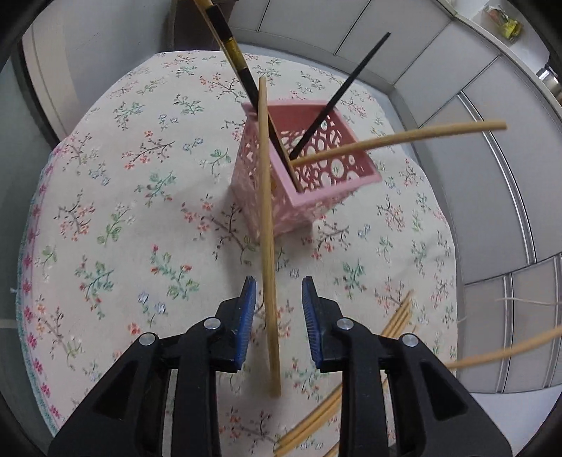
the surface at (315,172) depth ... 0.177 m.
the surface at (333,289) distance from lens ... 0.207 m.
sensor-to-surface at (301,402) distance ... 0.159 m.
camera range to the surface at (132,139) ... 0.185 m.
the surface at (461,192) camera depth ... 0.609 m.
